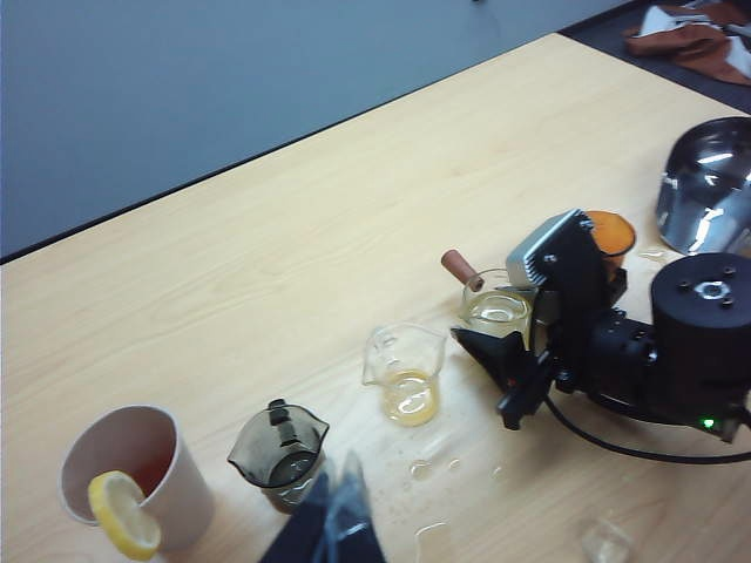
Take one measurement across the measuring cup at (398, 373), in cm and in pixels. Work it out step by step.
True size ≈ 6.3 cm
Edges: (364, 370), (436, 377)
Apparent size = sqrt((436 - 364)^2 + (377 - 370)^2) = 72 px
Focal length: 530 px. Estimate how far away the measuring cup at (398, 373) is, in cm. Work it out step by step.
Depth = focal length * true size / apparent size = 530 * 6.3 / 72 = 46.4 cm
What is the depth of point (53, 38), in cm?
137.5
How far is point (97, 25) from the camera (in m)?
1.42
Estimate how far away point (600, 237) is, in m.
0.46
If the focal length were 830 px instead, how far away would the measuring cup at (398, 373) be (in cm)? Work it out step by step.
Depth = focal length * true size / apparent size = 830 * 6.3 / 72 = 72.6 cm
